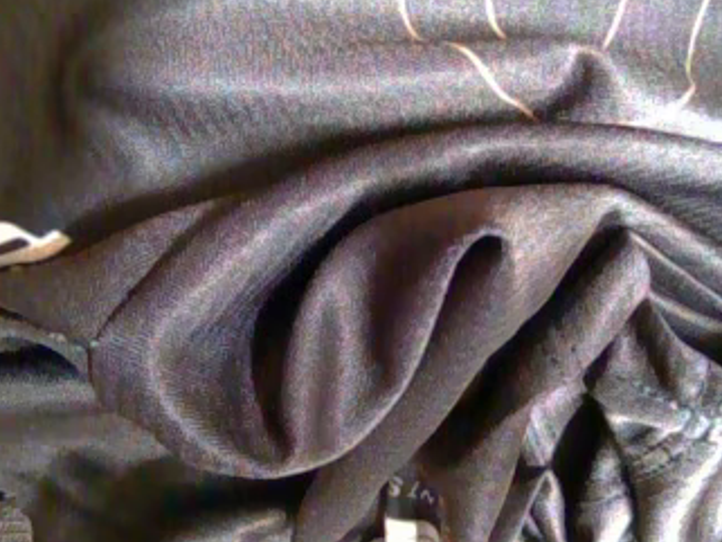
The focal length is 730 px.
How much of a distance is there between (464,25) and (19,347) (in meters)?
0.076

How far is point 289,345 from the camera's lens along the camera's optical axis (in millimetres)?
89

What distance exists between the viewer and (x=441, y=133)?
100 millimetres

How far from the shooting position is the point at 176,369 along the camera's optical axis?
0.082 m

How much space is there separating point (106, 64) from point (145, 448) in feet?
0.214

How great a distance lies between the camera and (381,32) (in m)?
0.107

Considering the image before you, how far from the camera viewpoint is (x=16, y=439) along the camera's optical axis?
0.119m

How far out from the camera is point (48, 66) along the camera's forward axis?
0.091m

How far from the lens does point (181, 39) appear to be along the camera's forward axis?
0.099m

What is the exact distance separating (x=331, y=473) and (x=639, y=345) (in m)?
0.052

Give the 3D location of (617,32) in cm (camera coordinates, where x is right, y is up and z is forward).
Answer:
(4.1, 3.8, 11.7)

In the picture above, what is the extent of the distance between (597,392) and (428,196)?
4.6cm

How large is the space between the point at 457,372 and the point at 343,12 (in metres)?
0.053

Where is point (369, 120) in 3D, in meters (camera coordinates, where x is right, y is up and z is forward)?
(0.001, 0.021, 0.104)

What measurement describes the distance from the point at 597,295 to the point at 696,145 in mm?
29

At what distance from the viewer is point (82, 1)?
91mm

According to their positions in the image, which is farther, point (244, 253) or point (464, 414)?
point (464, 414)

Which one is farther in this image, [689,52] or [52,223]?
[689,52]

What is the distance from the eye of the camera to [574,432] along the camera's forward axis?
5.44 inches

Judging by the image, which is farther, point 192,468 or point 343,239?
point 192,468

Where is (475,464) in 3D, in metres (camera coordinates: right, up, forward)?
(0.018, -0.030, 0.112)
